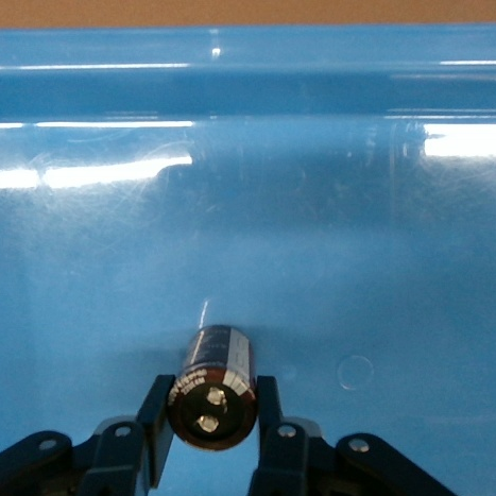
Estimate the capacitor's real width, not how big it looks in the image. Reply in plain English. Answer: Around 2.7 cm across.
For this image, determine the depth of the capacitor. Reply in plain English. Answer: The depth is 13.6 cm.
